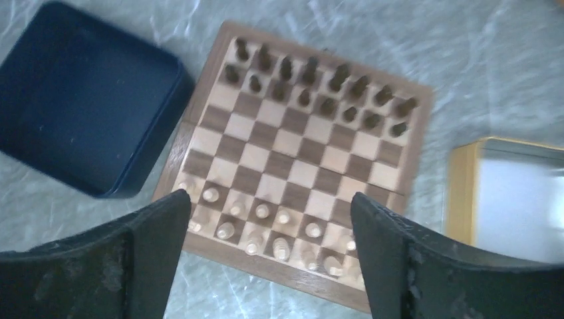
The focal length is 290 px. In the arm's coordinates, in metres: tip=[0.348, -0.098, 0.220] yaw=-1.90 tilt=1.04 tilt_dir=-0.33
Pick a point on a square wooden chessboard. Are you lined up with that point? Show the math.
Square wooden chessboard: at (275, 156)
Where the gripper would land if it went straight down: (274, 200)
Offset right in the image ≈ 0.000 m
Offset up in the image ≈ 0.053 m
Image right, in the arm's axes = (cos(yaw), sin(yaw)) = (cos(-1.90), sin(-1.90)) = (-0.323, -0.946)
Image up, in the arm's axes = (-sin(yaw), cos(yaw)) = (0.946, -0.323)
Move = offset right * image right + offset up * image up = 0.000 * (-0.323, -0.946) + 0.053 * (0.946, -0.323) = (0.050, -0.017) m
New position = tip + move = (0.348, -0.098) + (0.050, -0.017) = (0.398, -0.115) m
Distance to move = sqrt(0.050^2 + (-0.017)^2) = 0.053 m
Lined up (within 0.02 m)? 0.053 >= 0.02, so no
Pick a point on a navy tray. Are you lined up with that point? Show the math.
Navy tray: at (96, 90)
Where the gripper would land if it went straight down: (274, 200)
Offset right in the image ≈ -0.238 m
Offset up in the image ≈ 0.143 m
Image right, in the arm's axes = (cos(yaw), sin(yaw)) = (cos(-1.90), sin(-1.90)) = (-0.323, -0.946)
Image up, in the arm's axes = (-sin(yaw), cos(yaw)) = (0.946, -0.323)
Move = offset right * image right + offset up * image up = -0.238 * (-0.323, -0.946) + 0.143 * (0.946, -0.323) = (0.212, 0.179) m
New position = tip + move = (0.348, -0.098) + (0.212, 0.179) = (0.560, 0.081) m
Distance to move = sqrt(0.212^2 + 0.179^2) = 0.277 m
Lined up (within 0.02 m)? 0.277 >= 0.02, so no
